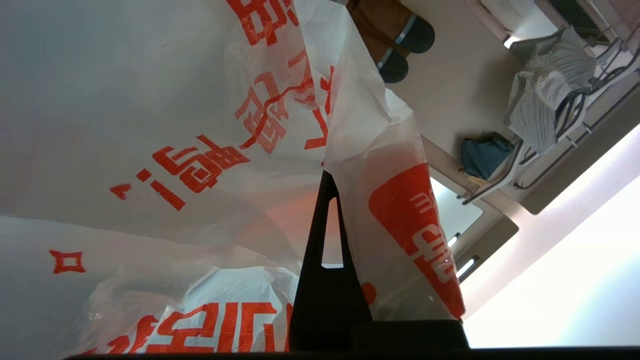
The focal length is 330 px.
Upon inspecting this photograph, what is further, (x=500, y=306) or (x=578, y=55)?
(x=500, y=306)

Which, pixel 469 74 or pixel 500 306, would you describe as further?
pixel 500 306

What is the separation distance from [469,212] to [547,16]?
764 millimetres

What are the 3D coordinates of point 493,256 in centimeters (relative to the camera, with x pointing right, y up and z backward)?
(74.8, -31.3, -139.5)

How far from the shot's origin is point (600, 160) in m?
1.180

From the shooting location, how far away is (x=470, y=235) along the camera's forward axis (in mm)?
1418

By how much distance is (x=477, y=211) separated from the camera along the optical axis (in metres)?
1.349

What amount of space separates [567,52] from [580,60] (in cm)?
5.6

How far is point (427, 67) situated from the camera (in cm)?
105.7

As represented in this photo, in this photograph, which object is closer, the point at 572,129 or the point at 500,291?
the point at 572,129

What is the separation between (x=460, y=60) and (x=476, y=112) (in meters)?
0.190

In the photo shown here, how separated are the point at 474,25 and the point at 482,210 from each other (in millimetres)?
723

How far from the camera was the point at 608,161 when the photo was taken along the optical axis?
118.2 cm

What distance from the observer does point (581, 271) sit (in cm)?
132.6

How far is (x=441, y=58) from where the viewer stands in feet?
3.407

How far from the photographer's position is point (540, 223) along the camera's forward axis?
131.7 cm

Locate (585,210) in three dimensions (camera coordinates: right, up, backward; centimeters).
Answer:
(106.7, -10.6, -128.9)

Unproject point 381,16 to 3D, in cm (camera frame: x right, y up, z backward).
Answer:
(18.7, 51.2, -98.4)

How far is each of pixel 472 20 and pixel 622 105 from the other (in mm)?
643

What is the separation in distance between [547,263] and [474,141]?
70.2 centimetres

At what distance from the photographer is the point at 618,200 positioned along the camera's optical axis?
126.2 cm
